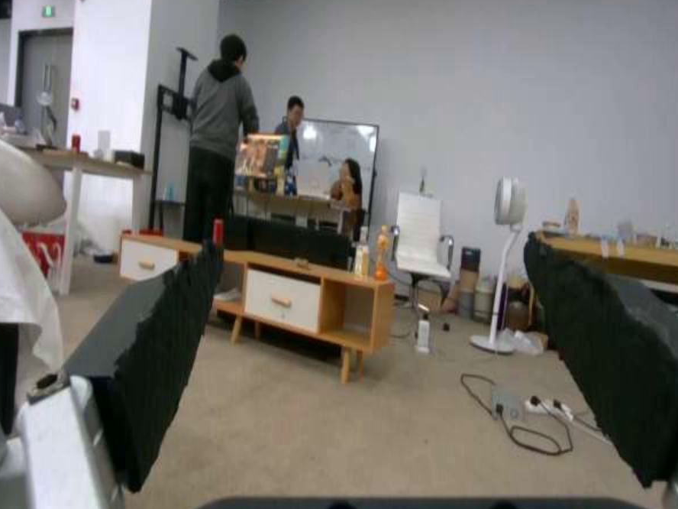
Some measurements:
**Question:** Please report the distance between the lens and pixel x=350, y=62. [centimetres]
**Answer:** I'd say 468.4 centimetres.

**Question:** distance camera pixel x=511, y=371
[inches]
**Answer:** Close to 91.5 inches.

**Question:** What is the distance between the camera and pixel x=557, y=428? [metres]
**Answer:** The depth is 1.634 metres.

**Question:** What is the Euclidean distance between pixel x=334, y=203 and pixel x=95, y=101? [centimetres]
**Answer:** Around 268.9 centimetres.

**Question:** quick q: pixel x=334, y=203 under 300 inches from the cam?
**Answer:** Yes.

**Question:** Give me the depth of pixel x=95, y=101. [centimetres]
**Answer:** The camera is 382.0 centimetres from pixel x=95, y=101.

